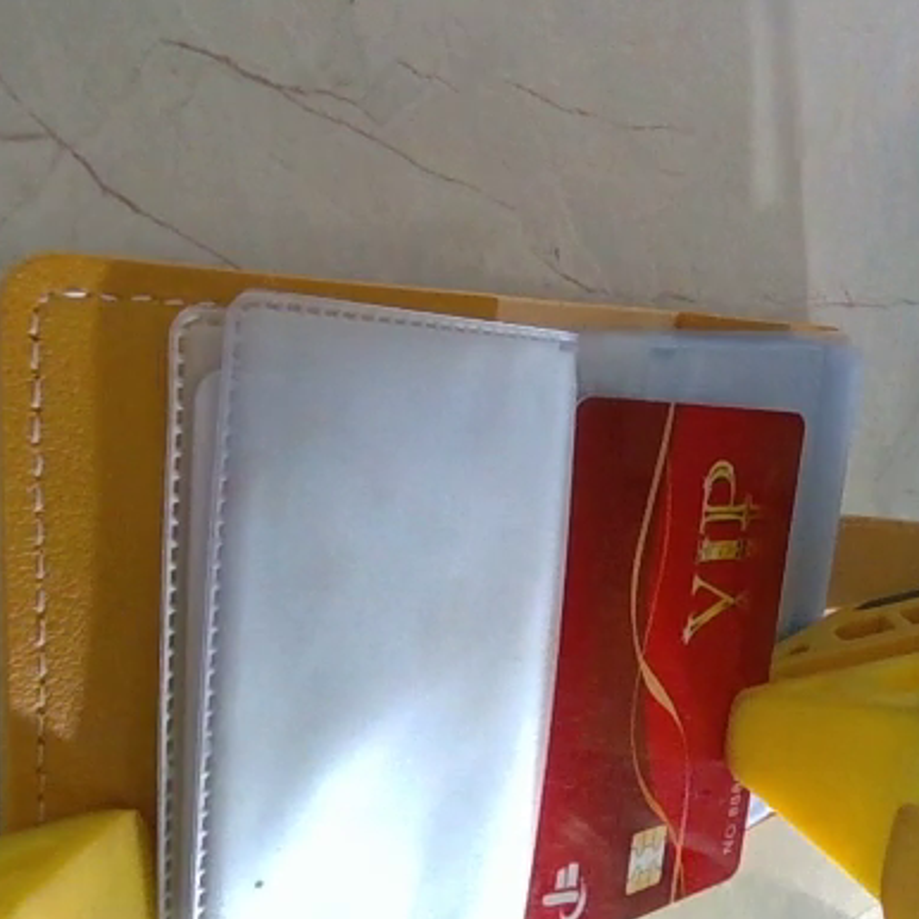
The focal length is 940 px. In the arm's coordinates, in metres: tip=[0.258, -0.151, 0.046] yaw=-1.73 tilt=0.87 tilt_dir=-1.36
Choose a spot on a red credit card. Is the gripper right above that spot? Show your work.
Red credit card: at (682, 501)
Where the gripper would land: (377, 793)
Gap right in the picture ≈ 0.059 m
Gap up in the picture ≈ 0.027 m
Picture right, in the arm's axes = (cos(yaw), sin(yaw)) = (cos(-1.73), sin(-1.73)) = (-0.159, -0.987)
Picture up, in the arm's axes = (-sin(yaw), cos(yaw)) = (0.987, -0.159)
Move = gap right × picture right + gap up × picture up = 0.059 × (-0.159, -0.987) + 0.027 × (0.987, -0.159) = (0.017, -0.063) m
New position = tip + move = (0.258, -0.151) + (0.017, -0.063) = (0.275, -0.214) m
Length of the move = √(0.017² + (-0.063)²) = 0.065 m
Lined up (within 0.02 m)? 0.065 ≥ 0.02, so no
